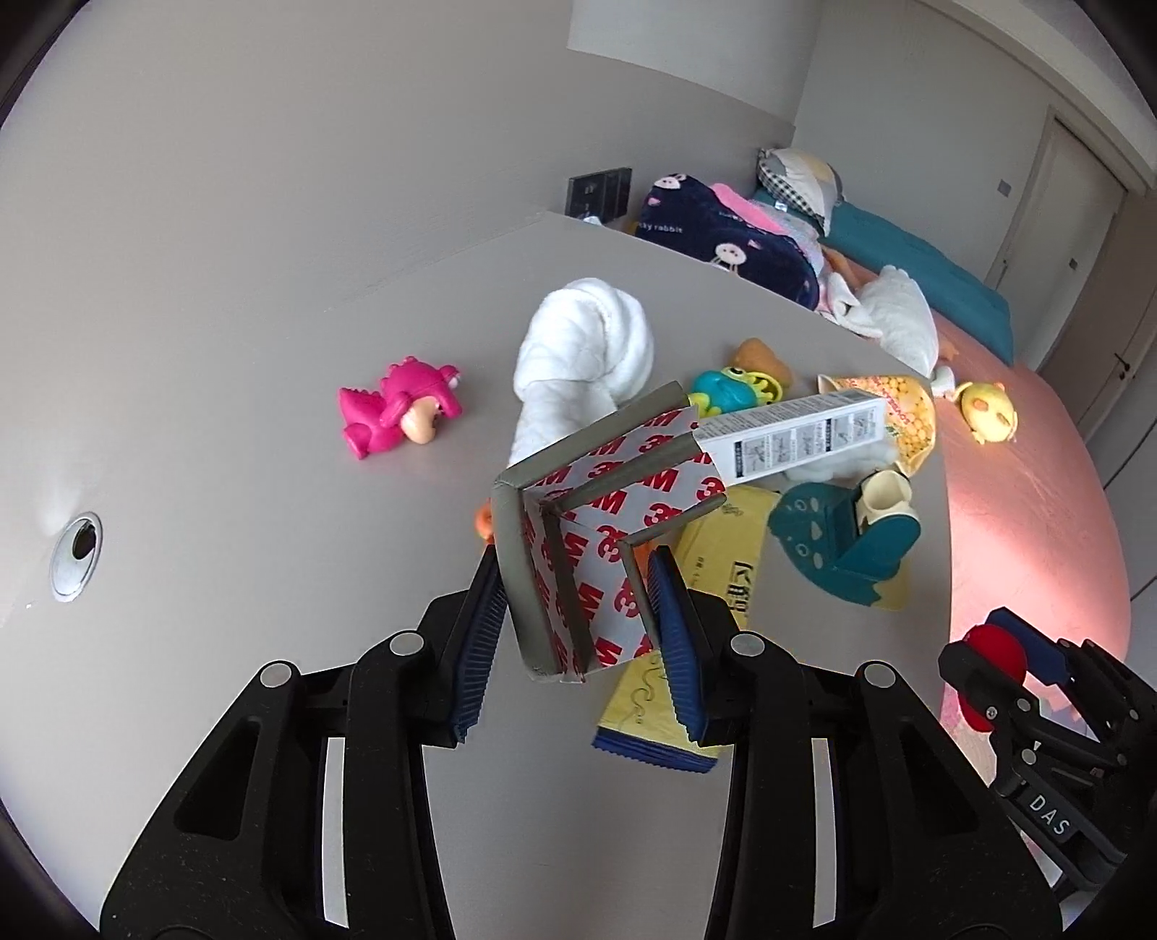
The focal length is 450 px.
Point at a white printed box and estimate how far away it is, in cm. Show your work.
Position in the image: (572, 510)
Edge pixels: (570, 435), (652, 640)
Size in pixels = sqrt((652 - 570)^2 + (640 - 435)^2) = 221 px
Real size: about 5.4 cm
Depth = focal length * real size / size in pixels = 450 * 5.4 / 221 = 11.0 cm
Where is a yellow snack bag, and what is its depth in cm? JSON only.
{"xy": [910, 419], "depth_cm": 27.2}
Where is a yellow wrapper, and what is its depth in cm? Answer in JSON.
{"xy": [716, 556], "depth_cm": 18.1}
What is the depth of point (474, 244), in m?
0.405
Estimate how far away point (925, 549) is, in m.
0.223
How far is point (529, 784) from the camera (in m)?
0.130
